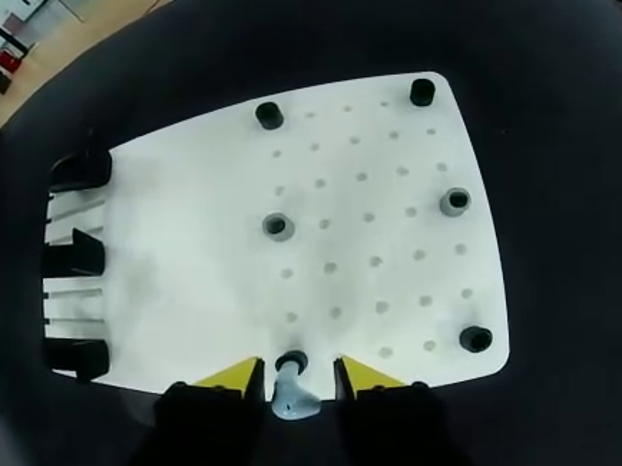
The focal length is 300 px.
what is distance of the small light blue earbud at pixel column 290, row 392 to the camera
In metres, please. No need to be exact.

0.09

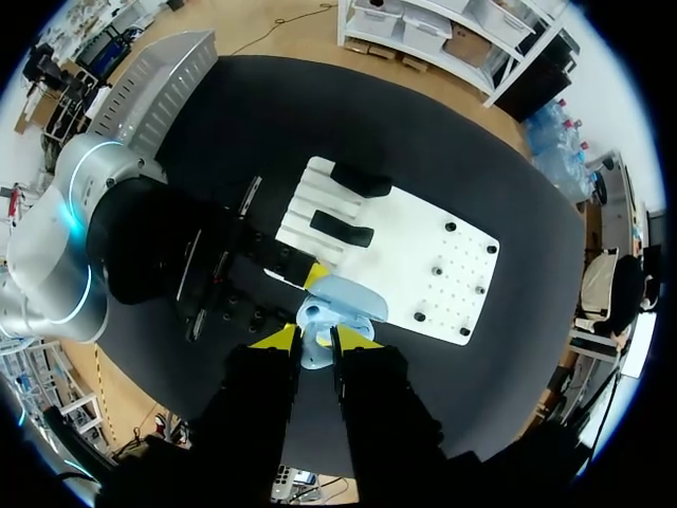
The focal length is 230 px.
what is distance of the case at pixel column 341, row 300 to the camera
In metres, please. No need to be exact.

0.12

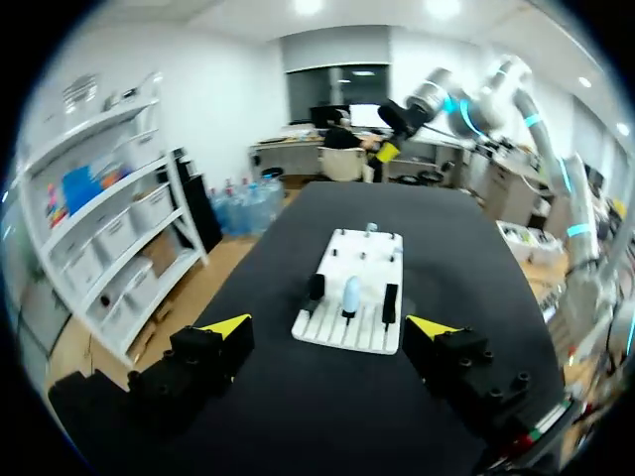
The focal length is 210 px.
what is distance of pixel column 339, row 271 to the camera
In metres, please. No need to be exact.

0.40

